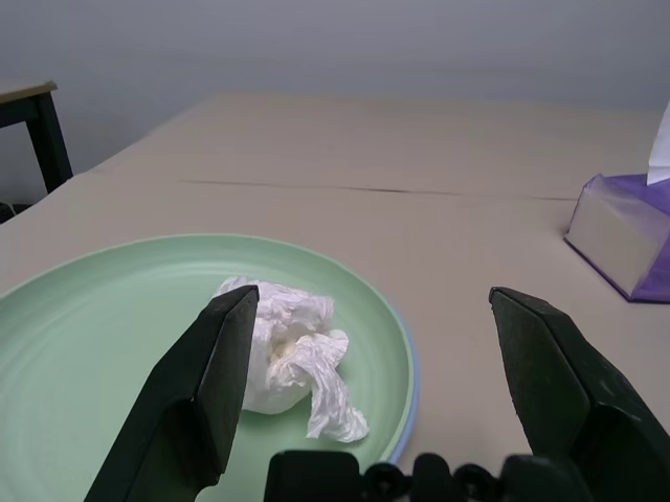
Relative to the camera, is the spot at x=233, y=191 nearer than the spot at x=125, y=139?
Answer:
yes
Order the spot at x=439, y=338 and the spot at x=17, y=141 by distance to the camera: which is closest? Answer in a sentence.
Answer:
Measured from the camera, the closer of the spot at x=439, y=338 and the spot at x=17, y=141 is the spot at x=439, y=338.
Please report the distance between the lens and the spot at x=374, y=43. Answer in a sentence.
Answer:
The camera depth at the spot at x=374, y=43 is 1.048 meters.
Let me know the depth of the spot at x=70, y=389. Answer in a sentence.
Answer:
The spot at x=70, y=389 sits 0.172 meters from the camera.
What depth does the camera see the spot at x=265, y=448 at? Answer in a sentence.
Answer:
Looking through the camera, the spot at x=265, y=448 is about 0.153 meters away.
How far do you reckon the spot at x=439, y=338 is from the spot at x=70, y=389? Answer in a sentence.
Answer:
Between the spot at x=439, y=338 and the spot at x=70, y=389, the distance is 0.181 meters.
